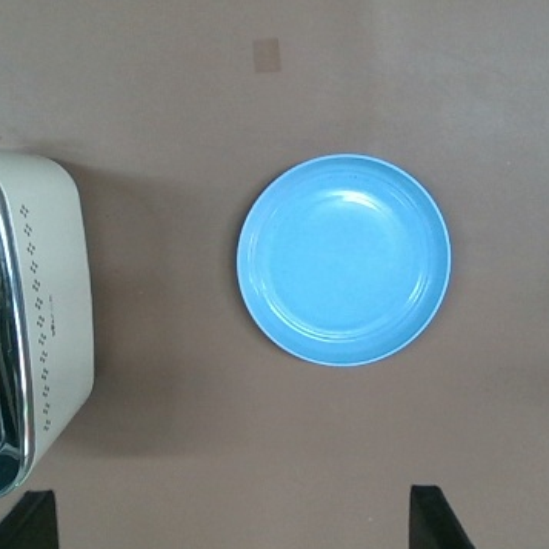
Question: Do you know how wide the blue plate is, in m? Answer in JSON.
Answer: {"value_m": 0.198}

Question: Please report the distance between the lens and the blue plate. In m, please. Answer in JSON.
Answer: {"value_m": 0.566}

